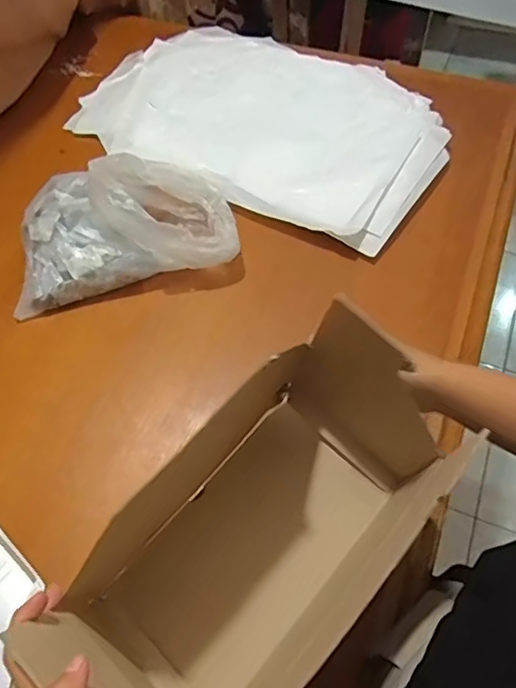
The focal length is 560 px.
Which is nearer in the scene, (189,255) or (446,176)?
(189,255)

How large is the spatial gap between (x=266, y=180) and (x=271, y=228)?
0.233ft

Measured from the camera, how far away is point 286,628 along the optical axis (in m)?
0.503

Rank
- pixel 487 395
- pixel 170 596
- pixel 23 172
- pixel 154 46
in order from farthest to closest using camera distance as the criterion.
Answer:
pixel 154 46 → pixel 23 172 → pixel 170 596 → pixel 487 395

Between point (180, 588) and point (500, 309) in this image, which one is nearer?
point (180, 588)

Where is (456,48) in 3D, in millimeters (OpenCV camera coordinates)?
(756, -1129, 2172)

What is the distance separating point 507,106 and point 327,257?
0.376 metres

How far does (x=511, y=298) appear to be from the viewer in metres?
1.646

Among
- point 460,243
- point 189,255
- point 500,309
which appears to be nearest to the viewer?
point 189,255

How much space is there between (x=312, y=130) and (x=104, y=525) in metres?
0.577

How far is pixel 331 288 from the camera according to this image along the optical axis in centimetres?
69.2

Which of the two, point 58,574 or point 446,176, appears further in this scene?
point 446,176

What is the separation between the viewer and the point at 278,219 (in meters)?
0.714

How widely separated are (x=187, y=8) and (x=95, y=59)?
0.372m

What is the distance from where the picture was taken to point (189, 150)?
766mm

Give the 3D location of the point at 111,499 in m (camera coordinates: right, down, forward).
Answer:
(-0.144, 0.153, 0.547)

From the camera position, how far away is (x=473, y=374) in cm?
44.4

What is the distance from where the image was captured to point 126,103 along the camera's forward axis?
2.723 ft

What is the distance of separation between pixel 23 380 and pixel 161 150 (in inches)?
14.51

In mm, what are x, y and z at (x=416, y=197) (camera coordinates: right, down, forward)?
(204, -189, 734)

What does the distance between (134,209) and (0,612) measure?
41.7cm

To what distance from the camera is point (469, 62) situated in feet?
7.267

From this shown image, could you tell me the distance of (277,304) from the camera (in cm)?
68.6
